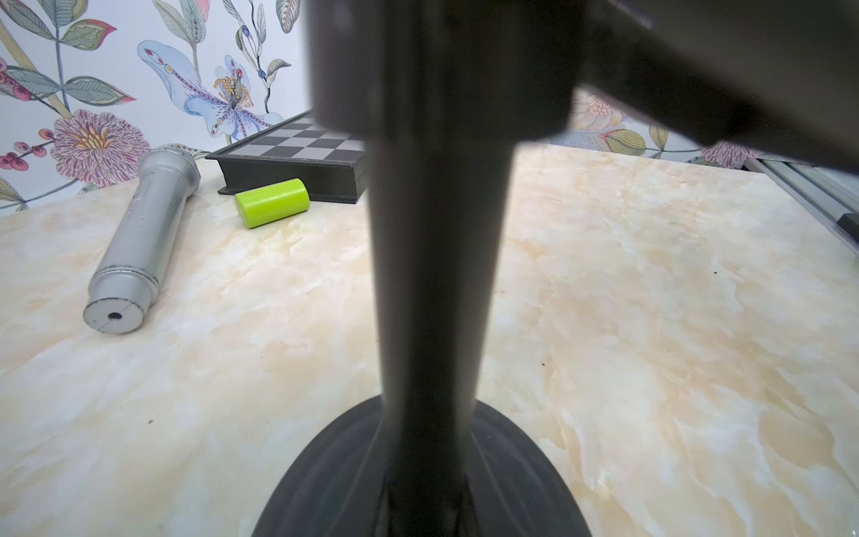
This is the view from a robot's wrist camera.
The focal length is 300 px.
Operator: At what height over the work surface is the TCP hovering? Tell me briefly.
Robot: The fingertips are 4cm off the work surface.
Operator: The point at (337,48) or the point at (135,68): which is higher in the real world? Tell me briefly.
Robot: Of the point at (337,48) and the point at (135,68), the point at (337,48) is higher.
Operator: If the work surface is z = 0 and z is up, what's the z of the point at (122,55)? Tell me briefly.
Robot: Relative to the work surface, the height of the point at (122,55) is 12cm.
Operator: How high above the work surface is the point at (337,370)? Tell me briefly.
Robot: The point at (337,370) is 0cm above the work surface.
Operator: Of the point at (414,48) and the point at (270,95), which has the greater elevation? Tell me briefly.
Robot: The one that's higher is the point at (414,48).
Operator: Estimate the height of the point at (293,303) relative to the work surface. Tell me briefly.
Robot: Relative to the work surface, the height of the point at (293,303) is 0cm.
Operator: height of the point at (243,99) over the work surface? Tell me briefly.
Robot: The point at (243,99) is 5cm above the work surface.
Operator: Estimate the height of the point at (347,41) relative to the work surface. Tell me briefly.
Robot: The point at (347,41) is 14cm above the work surface.
